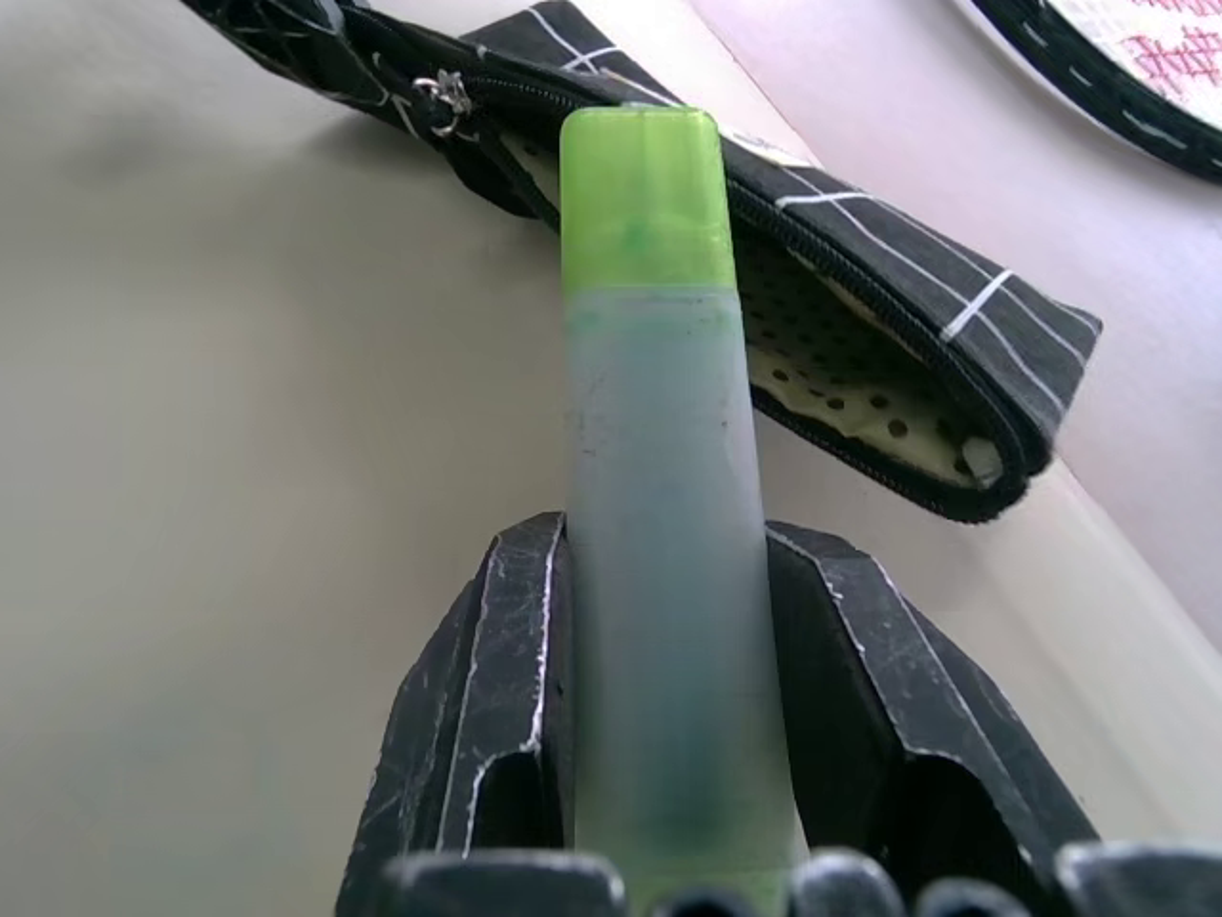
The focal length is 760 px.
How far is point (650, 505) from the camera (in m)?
0.088
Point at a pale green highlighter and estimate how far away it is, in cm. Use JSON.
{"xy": [684, 797], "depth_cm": 7.9}
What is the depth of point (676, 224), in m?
0.098
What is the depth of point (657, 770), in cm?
8.0
